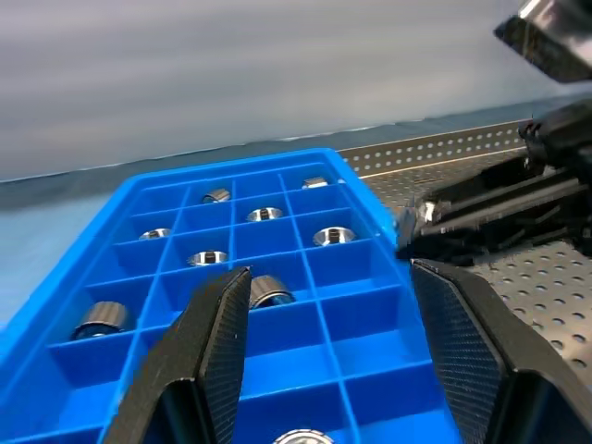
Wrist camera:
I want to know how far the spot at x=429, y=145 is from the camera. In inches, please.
I'd estimate 22.2 in.
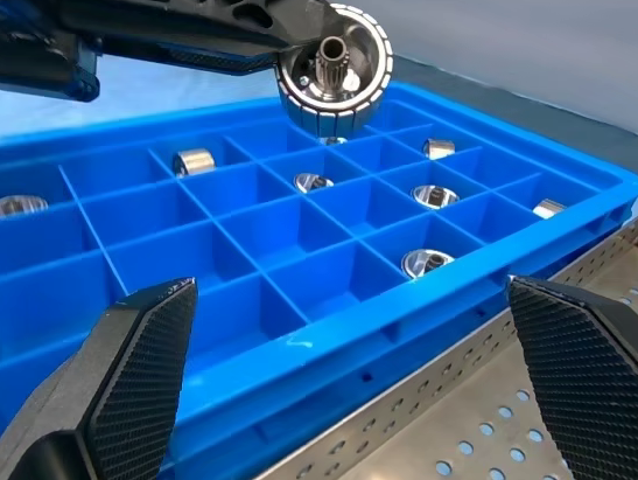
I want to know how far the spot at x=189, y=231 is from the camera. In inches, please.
I'd estimate 9.9 in.
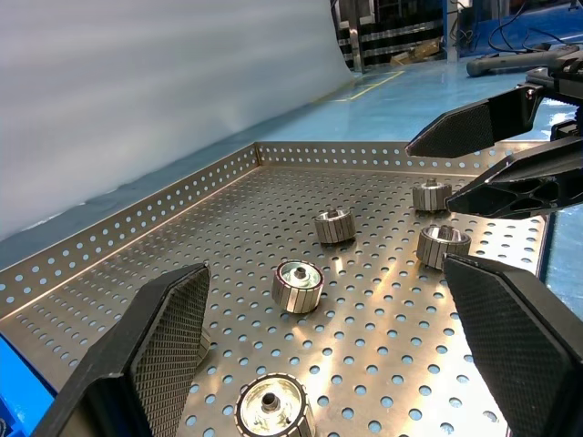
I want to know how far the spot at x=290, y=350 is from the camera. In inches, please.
I'd estimate 9.6 in.
